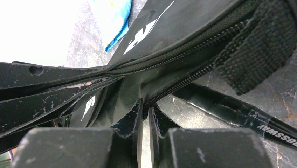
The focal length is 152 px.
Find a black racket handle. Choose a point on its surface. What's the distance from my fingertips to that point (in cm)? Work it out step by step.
Where the fingertips would meet: at (146, 101), depth ~ 15.0 cm
Black racket handle: at (241, 113), depth ~ 12.1 cm
Forward = object depth - fingertip depth = 12.1 - 15.0 = -2.9 cm
Right of the fingertips ~ 7.7 cm
Down from the fingertips ~ 0.7 cm
Total distance = sqrt(forward**2 + right**2 + down**2) = sqrt((-2.9)**2 + 7.7**2 + 0.7**2) = 8.3 cm
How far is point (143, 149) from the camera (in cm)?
26.7
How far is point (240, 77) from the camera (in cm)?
7.2
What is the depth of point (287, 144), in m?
0.10
